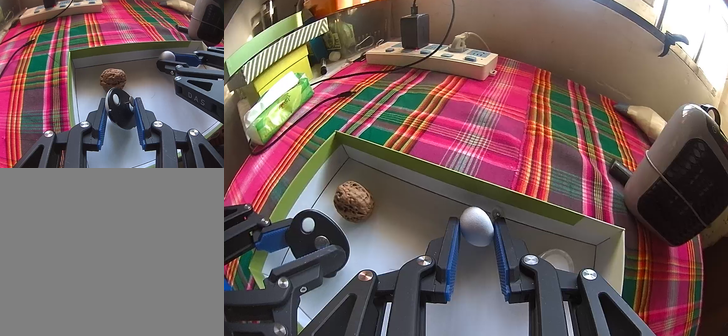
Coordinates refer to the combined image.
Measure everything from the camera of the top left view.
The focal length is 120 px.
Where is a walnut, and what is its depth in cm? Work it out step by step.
Pixel: (113, 78)
Edge pixels: (100, 82), (126, 76)
Span in pixels = √((126 − 100)² + (82 − 76)²) = 27 px
Physical span ≈ 3.0 cm
Distance from the camera = focal length × physical span / span in pixels = 120 × 3.0 / 27 = 13.3 cm
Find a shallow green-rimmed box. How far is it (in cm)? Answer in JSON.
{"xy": [130, 47], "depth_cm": 16.6}
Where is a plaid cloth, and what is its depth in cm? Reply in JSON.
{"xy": [110, 25], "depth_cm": 25.2}
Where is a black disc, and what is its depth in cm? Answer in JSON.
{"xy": [120, 110], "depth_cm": 10.3}
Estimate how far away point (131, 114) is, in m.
0.112
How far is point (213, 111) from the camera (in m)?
0.066
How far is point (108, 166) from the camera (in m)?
0.093
